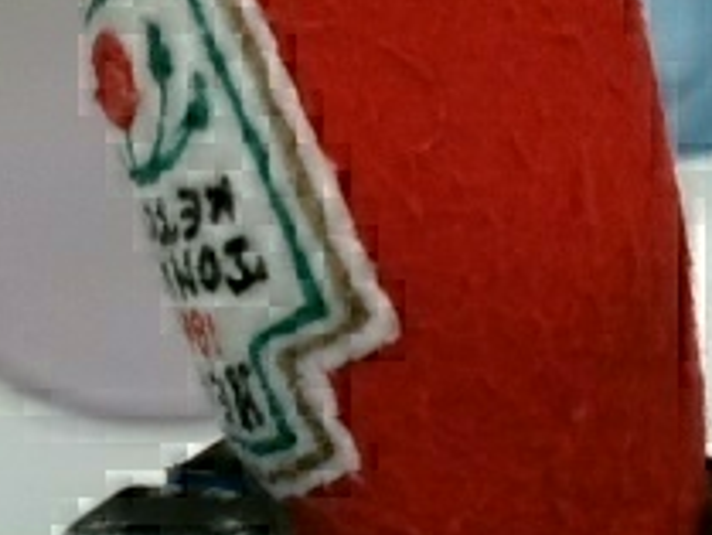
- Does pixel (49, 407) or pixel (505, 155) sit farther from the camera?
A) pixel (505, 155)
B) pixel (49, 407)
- B
